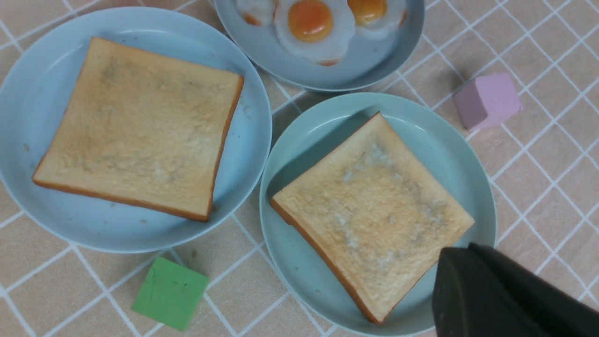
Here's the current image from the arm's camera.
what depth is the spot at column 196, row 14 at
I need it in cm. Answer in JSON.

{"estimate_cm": 36.7}

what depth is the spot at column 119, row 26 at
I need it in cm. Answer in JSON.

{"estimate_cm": 33.8}

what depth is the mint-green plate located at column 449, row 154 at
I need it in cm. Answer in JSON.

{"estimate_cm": 35.9}

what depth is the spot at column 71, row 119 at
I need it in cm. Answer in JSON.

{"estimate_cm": 30.5}

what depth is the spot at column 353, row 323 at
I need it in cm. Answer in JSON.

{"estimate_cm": 30.4}

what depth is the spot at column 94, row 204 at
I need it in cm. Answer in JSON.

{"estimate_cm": 29.9}

